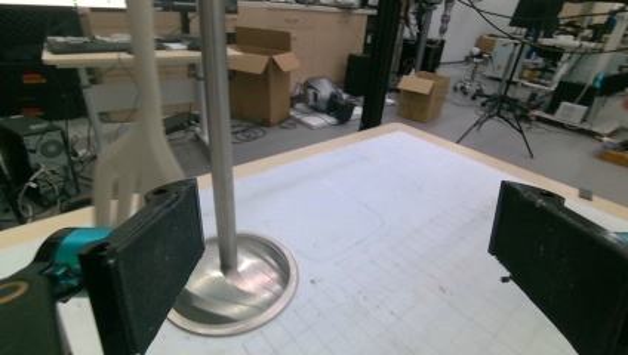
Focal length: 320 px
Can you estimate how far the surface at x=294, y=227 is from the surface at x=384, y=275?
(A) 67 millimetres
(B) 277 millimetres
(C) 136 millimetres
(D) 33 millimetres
(C) 136 millimetres
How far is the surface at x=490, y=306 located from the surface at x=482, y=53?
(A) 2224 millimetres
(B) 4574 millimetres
(B) 4574 millimetres
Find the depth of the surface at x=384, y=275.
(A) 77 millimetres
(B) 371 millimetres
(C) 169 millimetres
(B) 371 millimetres
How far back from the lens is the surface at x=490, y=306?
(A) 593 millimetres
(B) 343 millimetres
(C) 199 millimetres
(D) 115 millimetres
(B) 343 millimetres
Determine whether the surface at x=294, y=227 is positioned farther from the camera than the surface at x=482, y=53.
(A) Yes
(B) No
(B) No
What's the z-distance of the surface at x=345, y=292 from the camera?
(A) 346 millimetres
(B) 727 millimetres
(A) 346 millimetres
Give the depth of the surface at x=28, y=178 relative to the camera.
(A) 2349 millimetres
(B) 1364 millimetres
(B) 1364 millimetres
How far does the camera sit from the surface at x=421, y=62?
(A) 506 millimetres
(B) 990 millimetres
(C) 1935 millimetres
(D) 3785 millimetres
(D) 3785 millimetres
